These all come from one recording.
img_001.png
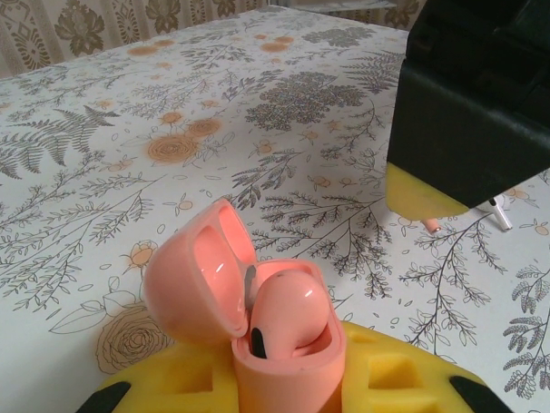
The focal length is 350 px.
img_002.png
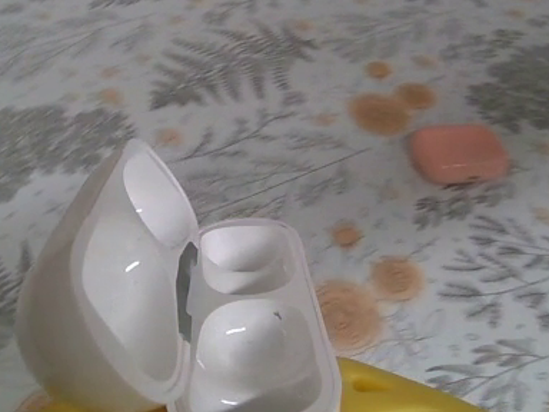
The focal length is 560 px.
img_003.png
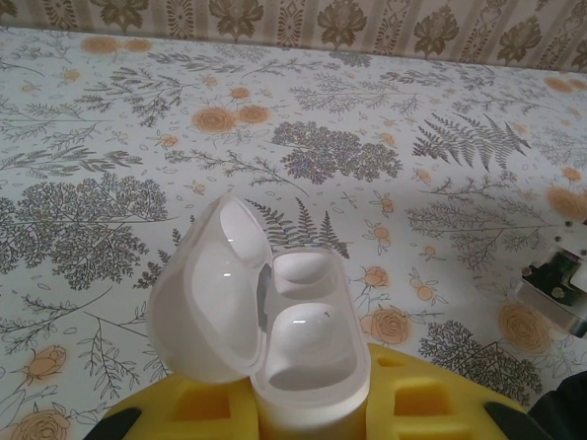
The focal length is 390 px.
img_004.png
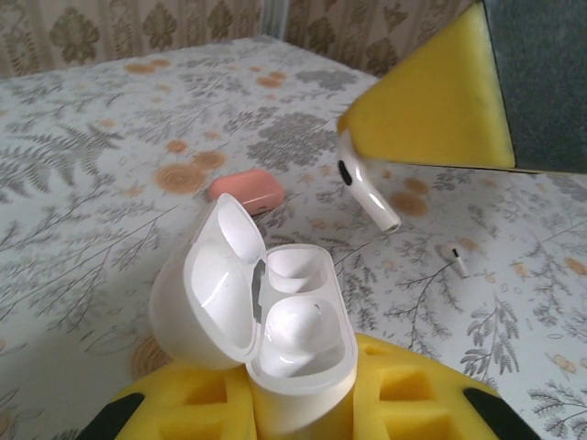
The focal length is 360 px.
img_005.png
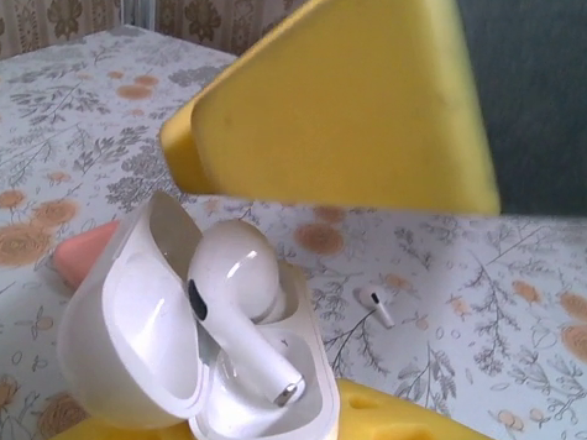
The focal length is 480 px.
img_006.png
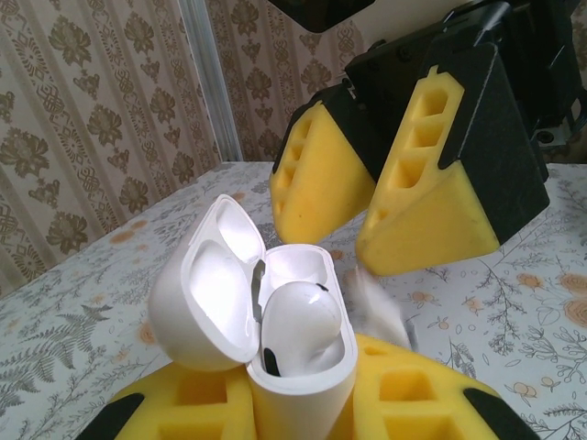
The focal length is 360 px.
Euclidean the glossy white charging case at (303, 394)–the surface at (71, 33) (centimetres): 71
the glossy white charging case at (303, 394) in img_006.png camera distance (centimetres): 6
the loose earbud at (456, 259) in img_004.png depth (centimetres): 30
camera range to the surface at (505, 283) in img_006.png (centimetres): 35
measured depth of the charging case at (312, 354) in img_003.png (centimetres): 7
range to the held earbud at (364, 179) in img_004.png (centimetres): 10
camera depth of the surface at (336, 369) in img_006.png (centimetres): 6
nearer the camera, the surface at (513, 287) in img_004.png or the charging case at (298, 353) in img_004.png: charging case at (298, 353) in img_004.png
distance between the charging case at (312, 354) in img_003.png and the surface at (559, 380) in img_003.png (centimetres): 28
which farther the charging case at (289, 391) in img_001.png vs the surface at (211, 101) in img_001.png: surface at (211, 101) in img_001.png
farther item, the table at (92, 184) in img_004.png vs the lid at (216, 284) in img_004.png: table
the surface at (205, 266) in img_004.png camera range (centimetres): 7
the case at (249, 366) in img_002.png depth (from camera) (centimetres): 7
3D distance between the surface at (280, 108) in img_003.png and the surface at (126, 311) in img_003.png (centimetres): 26
